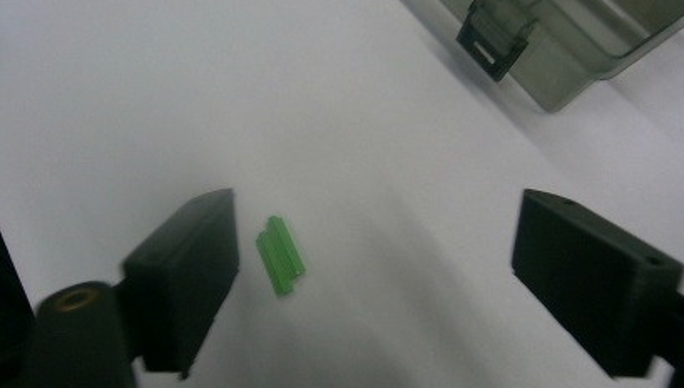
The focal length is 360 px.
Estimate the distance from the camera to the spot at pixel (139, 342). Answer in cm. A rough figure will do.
6 cm
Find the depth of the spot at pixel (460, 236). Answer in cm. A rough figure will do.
15 cm
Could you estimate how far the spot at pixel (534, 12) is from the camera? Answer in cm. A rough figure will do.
12 cm
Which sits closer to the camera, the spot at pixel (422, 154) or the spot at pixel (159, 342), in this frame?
the spot at pixel (159, 342)
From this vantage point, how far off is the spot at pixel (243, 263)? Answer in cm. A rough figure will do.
15 cm
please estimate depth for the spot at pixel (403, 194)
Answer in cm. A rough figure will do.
15 cm
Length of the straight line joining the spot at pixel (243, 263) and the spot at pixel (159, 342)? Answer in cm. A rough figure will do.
8 cm
